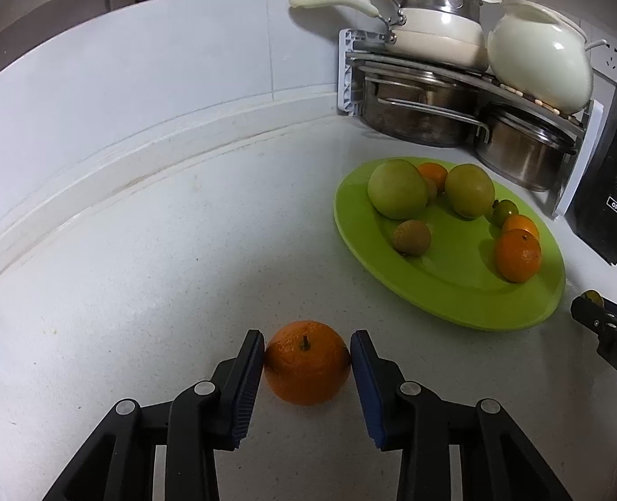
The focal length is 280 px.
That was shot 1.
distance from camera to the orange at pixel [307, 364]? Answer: It's about 10.3 cm away.
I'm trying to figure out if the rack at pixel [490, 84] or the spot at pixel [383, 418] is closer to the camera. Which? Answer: The spot at pixel [383, 418] is nearer.
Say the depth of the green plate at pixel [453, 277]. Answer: The green plate at pixel [453, 277] sits about 17.6 cm away.
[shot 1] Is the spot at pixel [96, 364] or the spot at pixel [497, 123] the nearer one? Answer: The spot at pixel [96, 364] is closer to the camera.
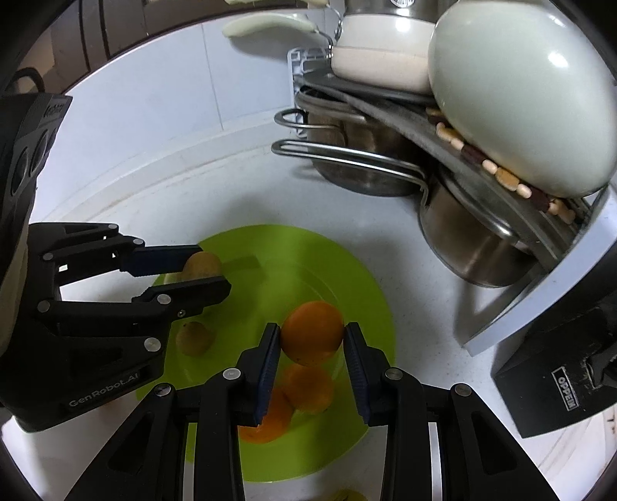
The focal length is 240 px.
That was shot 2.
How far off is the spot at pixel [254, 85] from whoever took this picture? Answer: 28.9 cm or so.
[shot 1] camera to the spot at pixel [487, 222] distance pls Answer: Roughly 22.5 cm.
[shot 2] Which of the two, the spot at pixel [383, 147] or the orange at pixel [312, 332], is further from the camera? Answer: the spot at pixel [383, 147]
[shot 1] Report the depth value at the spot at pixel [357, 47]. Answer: I'd say 36.6 cm.
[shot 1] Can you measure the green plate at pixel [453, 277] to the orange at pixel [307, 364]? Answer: 13.0 cm or so.
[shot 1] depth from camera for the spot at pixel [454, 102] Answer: Maybe 31.0 cm.
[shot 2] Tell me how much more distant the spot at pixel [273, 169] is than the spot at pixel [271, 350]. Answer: Just about 23.0 cm.
